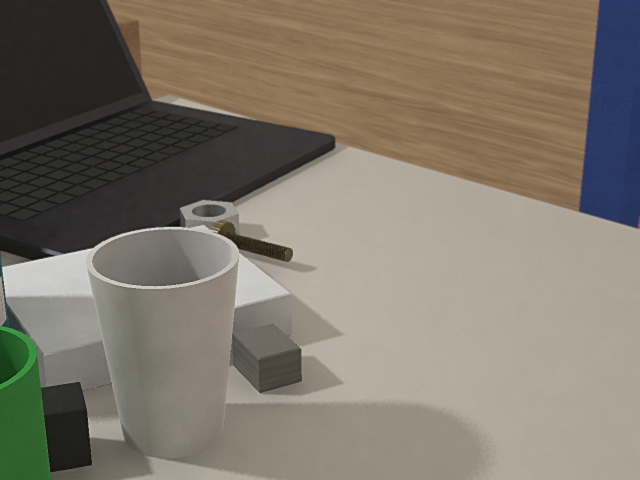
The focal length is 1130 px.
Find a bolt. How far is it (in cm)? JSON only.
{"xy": [251, 243], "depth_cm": 77.0}
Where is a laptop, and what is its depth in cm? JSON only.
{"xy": [111, 137], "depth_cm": 99.2}
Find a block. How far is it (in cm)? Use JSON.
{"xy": [267, 357], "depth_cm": 61.2}
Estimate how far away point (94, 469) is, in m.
0.552
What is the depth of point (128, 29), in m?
3.189
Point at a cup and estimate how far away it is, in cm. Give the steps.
Position in the image: (167, 334)
Edge pixels: (162, 227), (162, 457)
Size in the image = 457 - 227 = 230 px
Physical size: about 11.5 cm
Depth = focal length * physical size / size in the image = 1130 * 11.5 / 230 = 56.5 cm
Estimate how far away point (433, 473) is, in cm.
54.9
